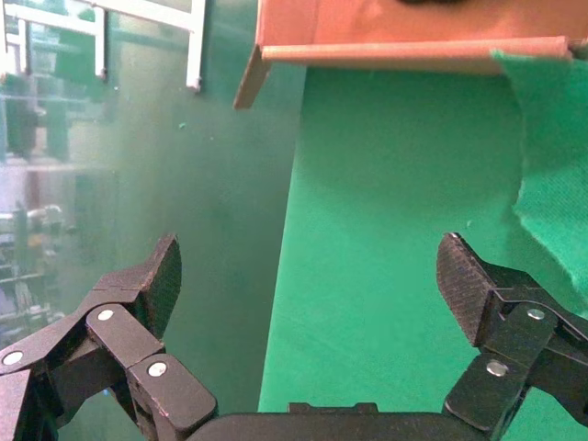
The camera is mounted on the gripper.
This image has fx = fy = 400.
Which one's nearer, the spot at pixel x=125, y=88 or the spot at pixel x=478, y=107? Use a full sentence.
Checking the spot at pixel x=125, y=88 against the spot at pixel x=478, y=107, the one with less depth is the spot at pixel x=478, y=107.
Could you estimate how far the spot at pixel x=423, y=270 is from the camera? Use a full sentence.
The camera is separated from the spot at pixel x=423, y=270 by 10.6 in.
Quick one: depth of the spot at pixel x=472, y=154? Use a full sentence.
The distance between the lens and the spot at pixel x=472, y=154 is 9.4 in.
